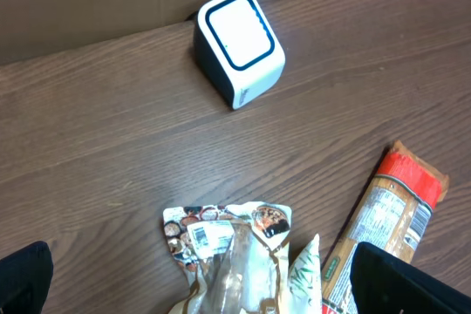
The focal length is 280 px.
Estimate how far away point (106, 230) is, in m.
0.35
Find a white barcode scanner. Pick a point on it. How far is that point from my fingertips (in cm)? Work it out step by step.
Where the fingertips would meet: pixel (194, 258), depth ≈ 9.5 cm
White barcode scanner: pixel (237, 48), depth ≈ 35.0 cm
Forward = object depth - fingertip depth = 35.0 - 9.5 = 25.5 cm
Right of the fingertips ≈ 5.1 cm
Down from the fingertips ≈ -16.9 cm
Straight-line distance = √(forward² + right² + down²) = √(25.5² + 5.1² + (-16.9)²) = 31.0 cm
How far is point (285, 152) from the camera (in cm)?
39.7
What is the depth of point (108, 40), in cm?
42.0
